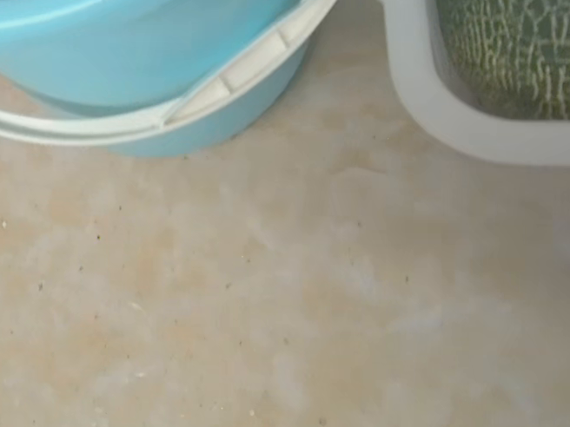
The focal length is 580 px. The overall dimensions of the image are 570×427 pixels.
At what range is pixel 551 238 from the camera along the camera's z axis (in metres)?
0.30

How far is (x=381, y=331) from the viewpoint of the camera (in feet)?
0.98

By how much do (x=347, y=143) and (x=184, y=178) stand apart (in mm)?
87

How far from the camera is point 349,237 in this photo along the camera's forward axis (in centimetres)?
30.8

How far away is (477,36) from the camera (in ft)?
0.79

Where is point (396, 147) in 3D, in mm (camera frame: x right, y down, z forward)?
(52, -32, 317)

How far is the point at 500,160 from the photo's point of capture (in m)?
0.21

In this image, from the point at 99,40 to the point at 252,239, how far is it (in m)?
0.16

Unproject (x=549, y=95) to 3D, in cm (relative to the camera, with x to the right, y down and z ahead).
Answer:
(8.8, -4.1, 23.3)

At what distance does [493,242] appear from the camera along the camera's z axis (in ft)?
1.00

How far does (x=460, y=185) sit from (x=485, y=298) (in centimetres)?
4.8

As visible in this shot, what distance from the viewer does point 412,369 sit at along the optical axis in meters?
0.29

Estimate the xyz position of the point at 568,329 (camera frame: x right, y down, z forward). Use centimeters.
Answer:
(11.1, 4.2, 29.4)

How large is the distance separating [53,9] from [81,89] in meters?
0.06

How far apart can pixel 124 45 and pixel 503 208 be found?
0.20 meters

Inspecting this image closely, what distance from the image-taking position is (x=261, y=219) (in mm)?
313

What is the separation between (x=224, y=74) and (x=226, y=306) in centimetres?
12.5

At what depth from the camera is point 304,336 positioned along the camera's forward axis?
0.30 metres
